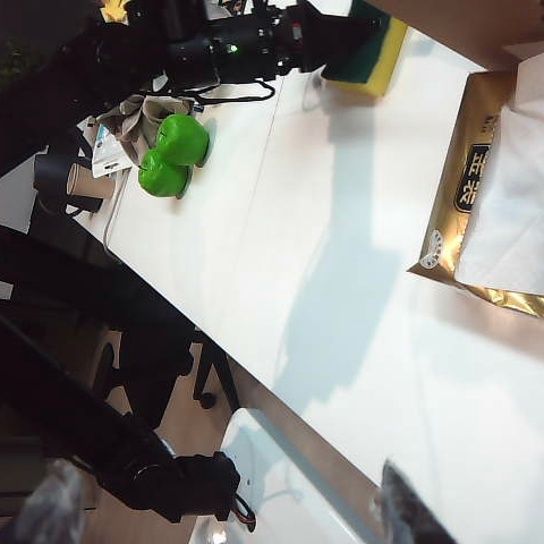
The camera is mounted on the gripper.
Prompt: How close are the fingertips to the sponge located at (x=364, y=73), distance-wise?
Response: Looks like 44.1 cm.

